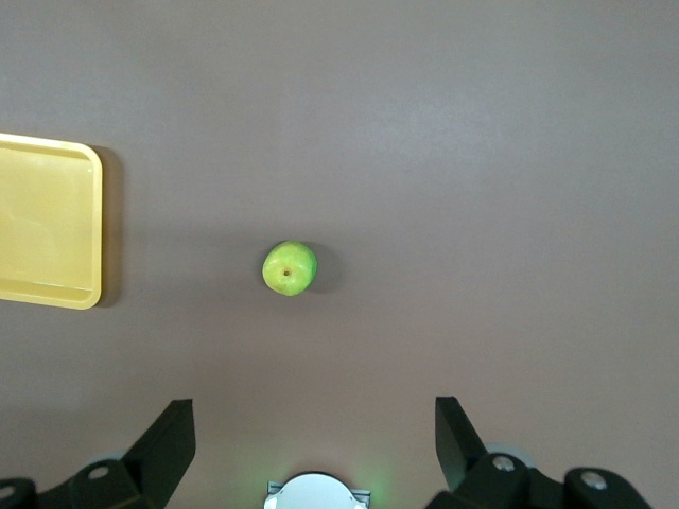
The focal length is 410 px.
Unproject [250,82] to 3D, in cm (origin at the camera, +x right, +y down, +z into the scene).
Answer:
(-13.5, -25.9, 60.8)

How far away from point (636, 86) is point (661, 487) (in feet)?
2.19

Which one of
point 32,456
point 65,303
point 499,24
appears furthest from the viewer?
point 32,456

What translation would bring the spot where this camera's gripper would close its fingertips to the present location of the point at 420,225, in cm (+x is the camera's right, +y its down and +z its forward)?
(13.3, -10.8, 47.4)

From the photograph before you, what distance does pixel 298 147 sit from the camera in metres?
0.62

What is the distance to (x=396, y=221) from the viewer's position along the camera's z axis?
638mm

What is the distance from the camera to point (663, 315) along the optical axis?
64.5 cm

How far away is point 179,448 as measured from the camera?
13.6 cm

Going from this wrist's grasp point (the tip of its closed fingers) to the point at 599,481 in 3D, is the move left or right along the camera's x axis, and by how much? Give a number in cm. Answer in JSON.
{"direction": "right", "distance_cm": 7.0}

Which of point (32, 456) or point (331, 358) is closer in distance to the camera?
point (331, 358)

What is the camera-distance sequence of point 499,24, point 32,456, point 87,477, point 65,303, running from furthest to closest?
point 32,456, point 65,303, point 499,24, point 87,477

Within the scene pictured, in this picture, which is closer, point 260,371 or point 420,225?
point 420,225

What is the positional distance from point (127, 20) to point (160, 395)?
1.985 ft

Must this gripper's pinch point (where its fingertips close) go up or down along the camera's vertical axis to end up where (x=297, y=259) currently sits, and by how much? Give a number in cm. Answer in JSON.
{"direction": "up", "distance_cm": 5.5}

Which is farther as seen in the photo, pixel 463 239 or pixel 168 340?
pixel 168 340

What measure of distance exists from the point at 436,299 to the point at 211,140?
0.43 metres

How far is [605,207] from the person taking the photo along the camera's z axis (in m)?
0.62

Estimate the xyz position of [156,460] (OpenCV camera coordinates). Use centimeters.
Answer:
(-5.4, 6.0, 11.9)

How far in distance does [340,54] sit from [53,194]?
0.50 meters

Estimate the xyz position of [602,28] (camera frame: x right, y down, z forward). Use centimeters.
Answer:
(36.3, -31.9, 56.8)

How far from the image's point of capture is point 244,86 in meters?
0.61

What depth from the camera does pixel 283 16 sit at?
0.59 m

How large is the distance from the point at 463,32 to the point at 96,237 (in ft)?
2.06

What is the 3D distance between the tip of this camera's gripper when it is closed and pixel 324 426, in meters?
0.60

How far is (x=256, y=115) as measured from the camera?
2.025 ft

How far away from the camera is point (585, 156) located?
604mm

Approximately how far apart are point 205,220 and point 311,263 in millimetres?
190
